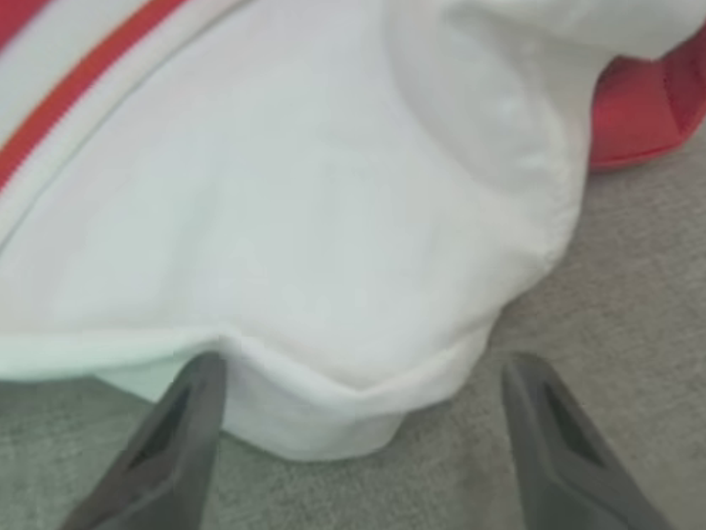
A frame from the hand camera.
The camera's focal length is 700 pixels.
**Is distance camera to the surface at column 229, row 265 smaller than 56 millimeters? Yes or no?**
no

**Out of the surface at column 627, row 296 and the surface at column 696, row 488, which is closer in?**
surface at column 696, row 488

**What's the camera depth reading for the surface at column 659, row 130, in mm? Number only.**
154

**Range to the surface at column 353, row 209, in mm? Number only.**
113

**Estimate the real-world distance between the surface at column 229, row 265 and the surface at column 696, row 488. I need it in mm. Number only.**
88

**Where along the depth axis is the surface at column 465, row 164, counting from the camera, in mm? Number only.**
117

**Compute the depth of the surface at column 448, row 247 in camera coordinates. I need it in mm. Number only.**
111

